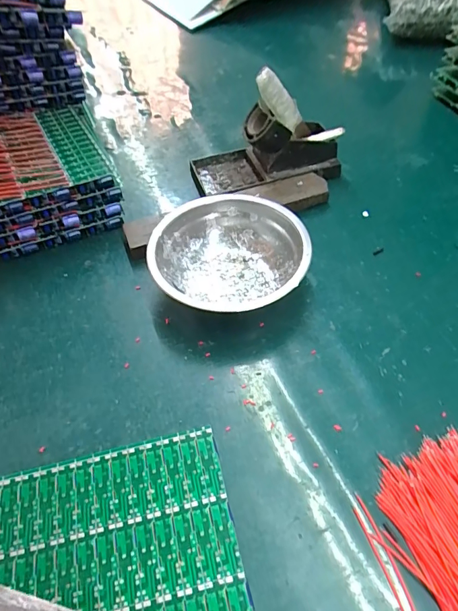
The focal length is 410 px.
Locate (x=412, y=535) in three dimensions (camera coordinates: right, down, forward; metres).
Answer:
(0.104, 0.130, 0.234)

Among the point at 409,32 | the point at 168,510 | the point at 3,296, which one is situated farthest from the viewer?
the point at 409,32

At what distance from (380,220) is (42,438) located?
1.128ft

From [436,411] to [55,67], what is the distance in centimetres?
47.1

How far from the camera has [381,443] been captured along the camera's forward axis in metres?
0.269

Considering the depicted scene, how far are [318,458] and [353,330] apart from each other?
0.350 ft

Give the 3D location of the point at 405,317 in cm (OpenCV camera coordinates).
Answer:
(14.1, 1.0, 33.0)

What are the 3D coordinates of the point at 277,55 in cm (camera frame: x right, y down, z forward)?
(8.3, -42.4, 70.2)

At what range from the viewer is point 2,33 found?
38.2 cm

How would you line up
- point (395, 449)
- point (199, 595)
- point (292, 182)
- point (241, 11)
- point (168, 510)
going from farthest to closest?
point (241, 11)
point (292, 182)
point (395, 449)
point (168, 510)
point (199, 595)

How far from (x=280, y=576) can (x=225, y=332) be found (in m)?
0.166

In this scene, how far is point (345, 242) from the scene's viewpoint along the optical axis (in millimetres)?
383

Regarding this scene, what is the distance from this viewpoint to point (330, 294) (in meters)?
0.346

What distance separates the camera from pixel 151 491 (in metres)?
0.244

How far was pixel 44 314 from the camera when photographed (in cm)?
34.6

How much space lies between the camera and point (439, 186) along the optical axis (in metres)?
0.421

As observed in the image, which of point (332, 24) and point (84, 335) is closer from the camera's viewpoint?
point (84, 335)

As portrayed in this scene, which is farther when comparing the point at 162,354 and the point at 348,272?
the point at 348,272

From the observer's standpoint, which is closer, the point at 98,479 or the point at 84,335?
the point at 98,479

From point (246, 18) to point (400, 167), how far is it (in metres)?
0.477

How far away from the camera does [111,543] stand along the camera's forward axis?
228mm

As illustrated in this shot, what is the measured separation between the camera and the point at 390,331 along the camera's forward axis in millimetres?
323

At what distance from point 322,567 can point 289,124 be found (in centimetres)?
38.6
